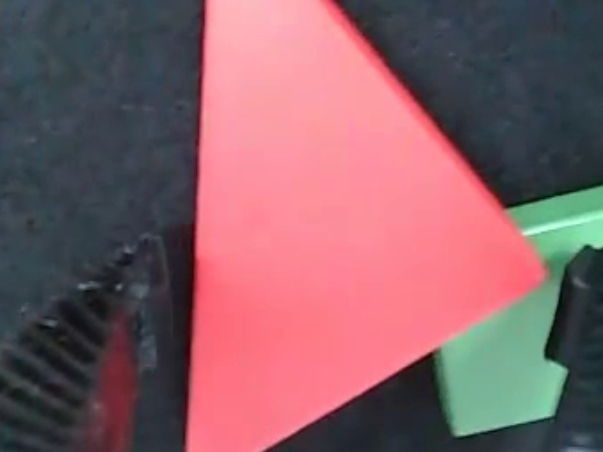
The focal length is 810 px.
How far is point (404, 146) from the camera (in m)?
0.11
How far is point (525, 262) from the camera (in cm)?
11.8
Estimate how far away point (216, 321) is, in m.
0.12
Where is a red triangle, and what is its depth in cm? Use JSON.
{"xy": [313, 223], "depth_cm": 11.5}
